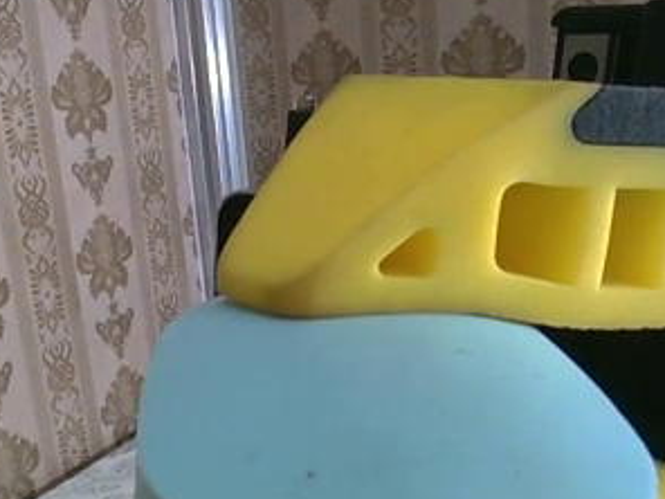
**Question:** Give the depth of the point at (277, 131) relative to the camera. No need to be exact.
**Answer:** 32 inches

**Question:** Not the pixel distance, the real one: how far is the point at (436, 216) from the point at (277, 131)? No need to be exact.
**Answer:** 29 inches

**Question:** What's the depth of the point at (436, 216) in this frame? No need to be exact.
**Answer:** 3 inches

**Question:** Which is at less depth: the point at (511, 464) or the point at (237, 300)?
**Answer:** the point at (511, 464)

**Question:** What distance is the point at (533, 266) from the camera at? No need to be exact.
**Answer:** 4 inches

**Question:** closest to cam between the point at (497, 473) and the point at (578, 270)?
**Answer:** the point at (497, 473)

